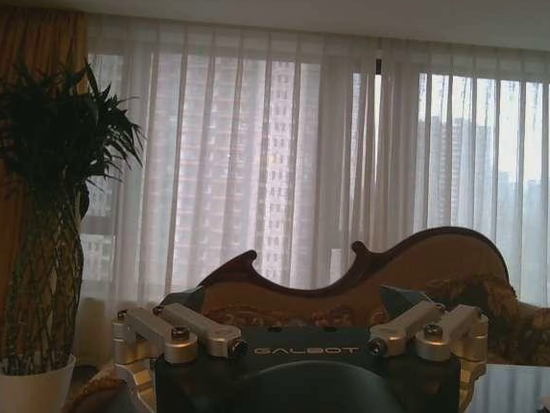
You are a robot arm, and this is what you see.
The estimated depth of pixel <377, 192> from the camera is 2.61 m.
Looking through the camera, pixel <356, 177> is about 2.60 m away.
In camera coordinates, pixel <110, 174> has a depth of 2.46 m.
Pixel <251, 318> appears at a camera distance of 1.67 m.
